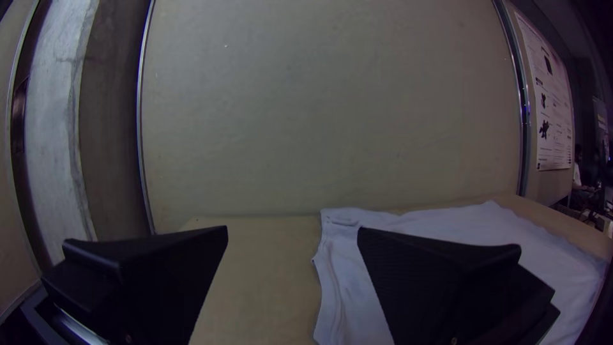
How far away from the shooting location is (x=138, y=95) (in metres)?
0.491

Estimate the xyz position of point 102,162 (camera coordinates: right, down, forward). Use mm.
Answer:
(-492, -33, 413)

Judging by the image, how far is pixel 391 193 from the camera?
0.589 metres

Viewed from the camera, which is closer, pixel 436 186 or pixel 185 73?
pixel 185 73

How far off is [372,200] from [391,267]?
552 millimetres

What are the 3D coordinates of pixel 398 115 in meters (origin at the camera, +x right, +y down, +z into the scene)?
(0.295, -0.168, 0.554)

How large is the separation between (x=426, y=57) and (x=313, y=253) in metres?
0.654

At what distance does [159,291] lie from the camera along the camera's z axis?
50 millimetres

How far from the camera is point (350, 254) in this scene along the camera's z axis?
34.0cm

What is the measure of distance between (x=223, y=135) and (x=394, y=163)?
0.470 metres

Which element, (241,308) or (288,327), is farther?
(241,308)

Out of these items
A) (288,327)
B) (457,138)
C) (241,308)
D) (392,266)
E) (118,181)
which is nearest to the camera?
(392,266)

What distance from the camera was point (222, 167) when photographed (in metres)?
0.564

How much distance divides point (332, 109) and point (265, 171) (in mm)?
237

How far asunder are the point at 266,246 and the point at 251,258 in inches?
1.91

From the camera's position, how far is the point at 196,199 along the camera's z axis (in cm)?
57.8

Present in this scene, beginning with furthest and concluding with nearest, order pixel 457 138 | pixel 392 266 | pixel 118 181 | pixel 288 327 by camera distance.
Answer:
pixel 457 138, pixel 118 181, pixel 288 327, pixel 392 266

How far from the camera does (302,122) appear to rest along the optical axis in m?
0.552

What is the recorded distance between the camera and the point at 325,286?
0.269m

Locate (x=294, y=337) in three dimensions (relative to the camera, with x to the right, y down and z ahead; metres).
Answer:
(0.002, 0.172, 0.187)

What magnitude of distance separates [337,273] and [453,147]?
22.86 inches

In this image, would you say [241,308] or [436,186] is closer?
[241,308]

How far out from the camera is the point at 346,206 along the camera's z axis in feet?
1.942
